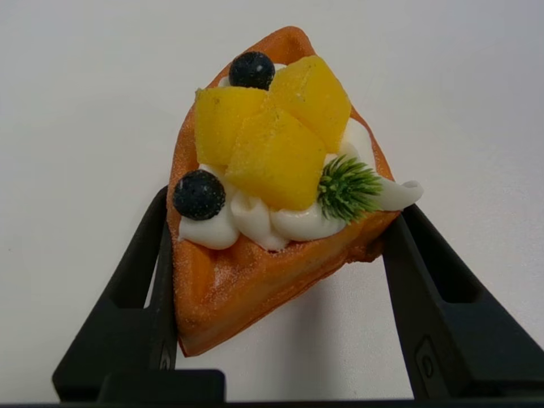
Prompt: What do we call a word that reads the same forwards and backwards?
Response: A word that reads the same in both directions is called a palindrome.

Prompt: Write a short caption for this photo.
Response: A robot gripper holds a fruit-topped waffle wedge.

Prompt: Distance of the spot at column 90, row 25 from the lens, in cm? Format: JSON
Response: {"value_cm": 23.2}

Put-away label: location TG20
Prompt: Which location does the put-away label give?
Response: TG20

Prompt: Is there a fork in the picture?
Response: No, there is no fork in view.

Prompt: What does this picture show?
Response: A wedge-shaped waffle topped with white cream, yellow cubes, dark round berries and a green sprig sits between two black gripper fingers over a plain pale surface.

